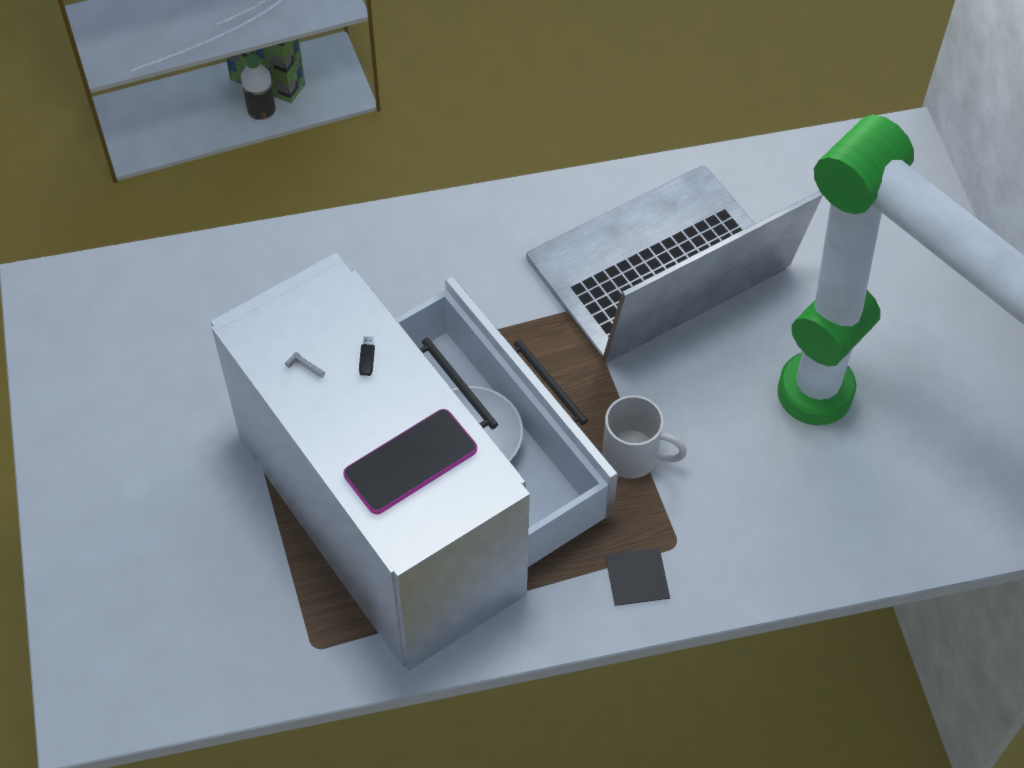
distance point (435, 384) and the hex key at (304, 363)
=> Estimated: 0.5ft.
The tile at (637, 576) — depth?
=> About 7.2ft.
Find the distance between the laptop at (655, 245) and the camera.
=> 8.0ft.
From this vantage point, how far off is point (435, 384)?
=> Around 6.6ft.
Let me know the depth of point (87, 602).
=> Around 7.1ft.
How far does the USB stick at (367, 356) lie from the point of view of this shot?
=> It's roughly 6.7ft from the lens.
